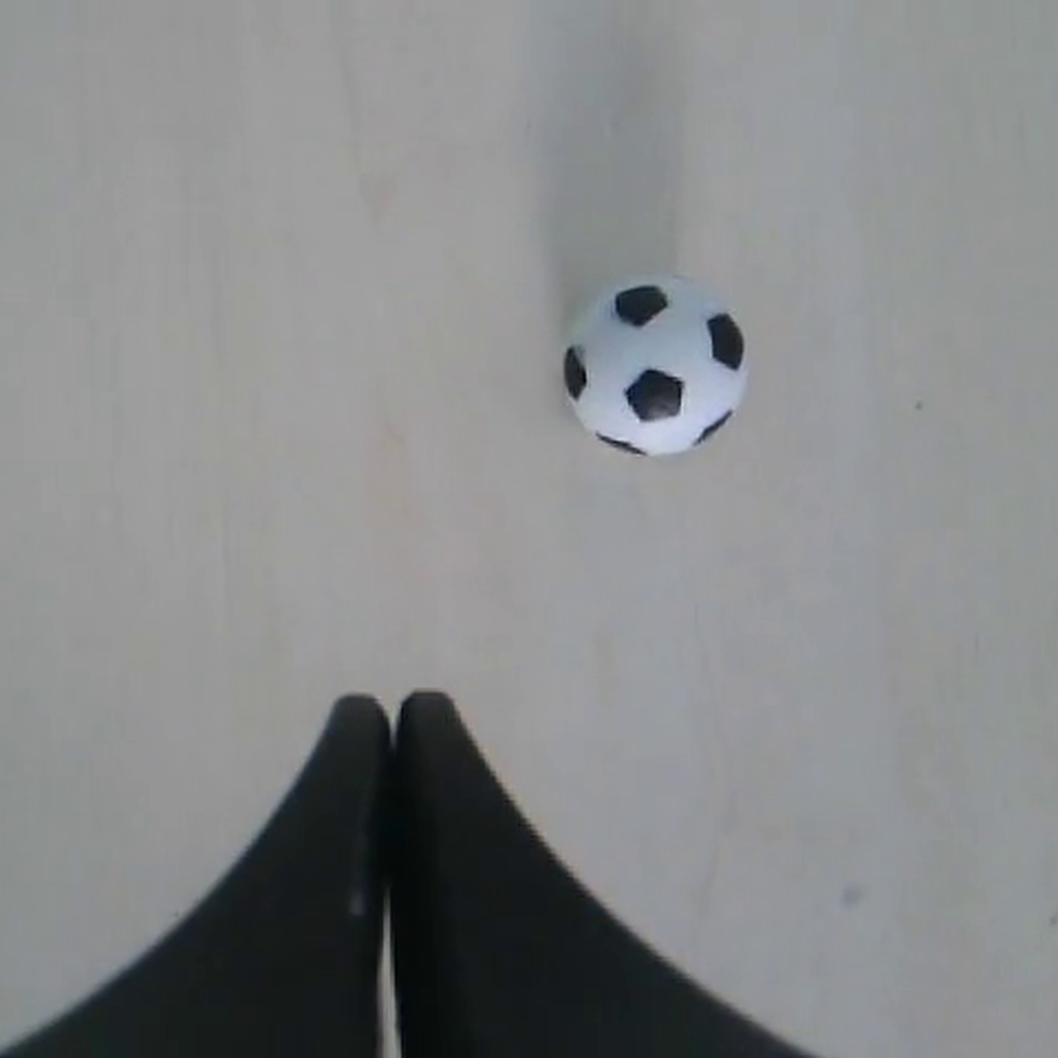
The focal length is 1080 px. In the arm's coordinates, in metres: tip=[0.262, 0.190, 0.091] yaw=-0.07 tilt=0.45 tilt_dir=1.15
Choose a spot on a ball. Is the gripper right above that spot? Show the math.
Ball: pixel (655, 358)
Where the gripper would land: (310, 674)
Offset right in the image: about 0.059 m
Offset up in the image: about 0.061 m
Image right, in the arm's axes = (cos(yaw), sin(yaw)) = (cos(-0.07), sin(-0.07)) = (0.998, -0.070)
Image up, in the arm's axes = (-sin(yaw), cos(yaw)) = (0.070, 0.998)
Move = offset right * image right + offset up * image up = 0.059 * (0.998, -0.070) + 0.061 * (0.070, 0.998) = (0.063, 0.057) m
Target = tip + move = (0.262, 0.190) + (0.063, 0.057) = (0.325, 0.247) m
Length of the move = sqrt(0.063^2 + 0.057^2) = 0.085 m
Lined up (within 0.02 m)? 0.085 >= 0.02, so no
